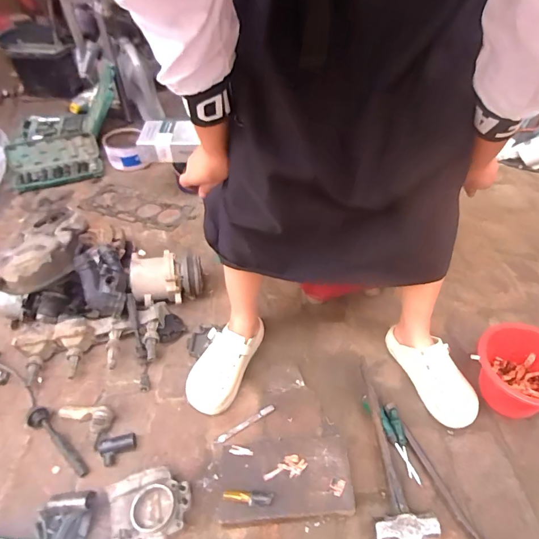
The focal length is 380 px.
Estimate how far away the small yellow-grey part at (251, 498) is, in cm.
61.5
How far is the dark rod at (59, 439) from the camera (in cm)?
71.6
